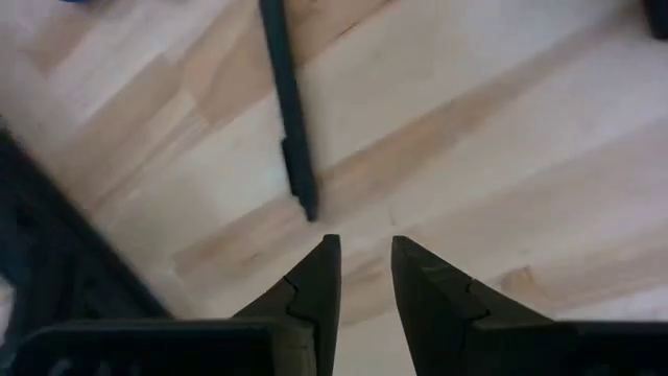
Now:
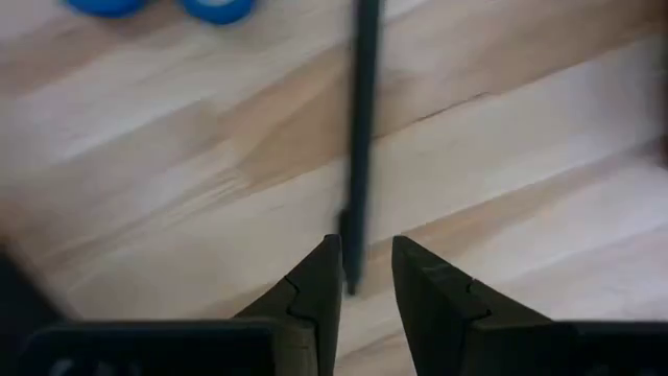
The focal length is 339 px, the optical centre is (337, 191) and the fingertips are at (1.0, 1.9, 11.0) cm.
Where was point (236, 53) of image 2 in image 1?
[171, 9]
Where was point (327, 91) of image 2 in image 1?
[250, 27]
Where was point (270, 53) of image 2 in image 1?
[196, 3]
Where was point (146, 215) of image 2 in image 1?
[143, 161]
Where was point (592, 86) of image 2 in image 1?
out of view
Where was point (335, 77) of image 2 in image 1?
[252, 13]
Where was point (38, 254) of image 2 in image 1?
[85, 200]
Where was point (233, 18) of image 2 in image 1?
out of view
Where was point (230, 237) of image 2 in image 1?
[206, 173]
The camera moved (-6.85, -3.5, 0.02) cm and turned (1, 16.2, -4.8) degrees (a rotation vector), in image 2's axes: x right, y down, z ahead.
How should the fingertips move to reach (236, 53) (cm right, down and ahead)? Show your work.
Match in image 1: (171, 9)
Lens distortion: small
With the camera's turn undone = (171, 9) rotated by (-1, -16.2, 4.8) degrees = (52, -40)
Parallax in x = 52 - 236 = -184 px
Pixels from centre = 52 - 337 = -285 px
Depth = (focal length * move right - pixels from centre * move ahead) / parallax = (339 * (-6.85) - (-285) * 0.02) / (-184) = (-2322.15 - (-5.7)) / (-184) = -2316.45 / (-184) = 12.6 cm
Right of the camera = (x - centre x) * depth / focal length = (236 - 337) * 12.6 / 339 = -3.8 cm
Down from the camera = (y - centre y) * depth / focal length = (53 - 191) * 12.6 / 339 = -5.1 cm
From the fingertips = (right, down, depth) - fingertips = (-3.8, -5.1, 12.6) - (1.0, 1.9, 11.0) = (-4.8, -7.0, 1.6) cm
Would the fingertips close on that exact spot? no
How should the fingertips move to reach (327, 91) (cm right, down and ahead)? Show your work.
Match in image 1: (250, 27)
Lens distortion: small
With the camera's turn undone = (250, 27) rotated by (-1, -16.2, 4.8) degrees = (154, 4)
Parallax in x = 154 - 327 = -173 px
Pixels from centre = 154 - 337 = -183 px
Depth = (focal length * move right - pixels from centre * move ahead) / parallax = (339 * (-6.85) - (-183) * 0.02) / (-173) = (-2322.15 - (-3.66)) / (-173) = -2318.49 / (-173) = 13.4 cm
Right of the camera = (x - centre x) * depth / focal length = (327 - 337) * 13.4 / 339 = -0.4 cm
Down from the camera = (y - centre y) * depth / focal length = (91 - 191) * 13.4 / 339 = -4.0 cm
From the fingertips = (right, down, depth) - fingertips = (-0.4, -4.0, 13.4) - (1.0, 1.9, 11.0) = (-1.4, -5.9, 2.4) cm
Would the fingertips close on that exact spot? no
